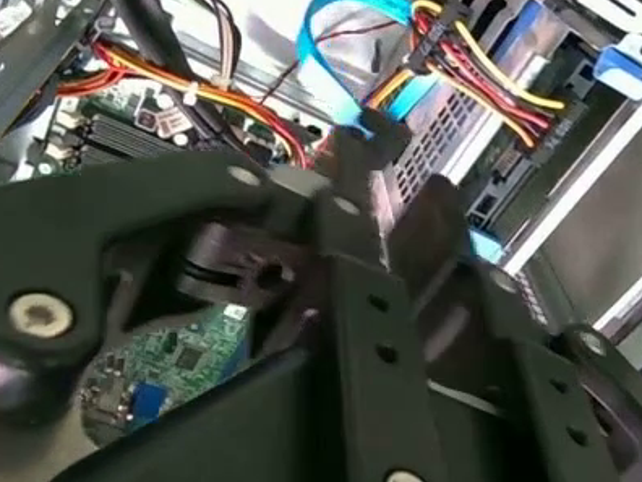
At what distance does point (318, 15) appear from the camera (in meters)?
0.34

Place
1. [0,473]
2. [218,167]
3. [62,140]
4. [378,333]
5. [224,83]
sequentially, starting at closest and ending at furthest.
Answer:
1. [0,473]
2. [378,333]
3. [218,167]
4. [224,83]
5. [62,140]

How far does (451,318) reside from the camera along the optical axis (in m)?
0.12

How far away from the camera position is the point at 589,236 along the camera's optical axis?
0.983ft

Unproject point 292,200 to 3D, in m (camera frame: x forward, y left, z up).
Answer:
(0.115, 0.005, 0.007)

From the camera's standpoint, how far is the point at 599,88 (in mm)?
201

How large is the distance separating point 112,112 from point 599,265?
0.846 feet

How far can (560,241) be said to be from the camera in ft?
1.05

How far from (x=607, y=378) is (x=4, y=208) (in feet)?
0.32

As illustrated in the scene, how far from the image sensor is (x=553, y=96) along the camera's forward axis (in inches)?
8.02

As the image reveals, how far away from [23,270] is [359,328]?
1.63 inches

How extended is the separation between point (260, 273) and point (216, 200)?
0.60 inches

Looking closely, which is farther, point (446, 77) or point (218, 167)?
point (446, 77)

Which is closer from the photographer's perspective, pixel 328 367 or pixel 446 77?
pixel 328 367

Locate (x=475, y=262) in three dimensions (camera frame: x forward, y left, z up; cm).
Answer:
(12.7, -3.1, -0.4)

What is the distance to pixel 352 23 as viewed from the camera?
0.34 meters

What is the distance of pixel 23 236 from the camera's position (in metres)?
0.08

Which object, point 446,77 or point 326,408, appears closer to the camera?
point 326,408

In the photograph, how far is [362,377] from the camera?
77 millimetres

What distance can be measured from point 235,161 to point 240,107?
153 mm

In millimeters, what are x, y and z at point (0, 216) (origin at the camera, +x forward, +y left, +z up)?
(78, 38, 3)

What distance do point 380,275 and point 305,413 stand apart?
2.8 centimetres

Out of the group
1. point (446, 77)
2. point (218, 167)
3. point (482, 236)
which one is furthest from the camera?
point (482, 236)
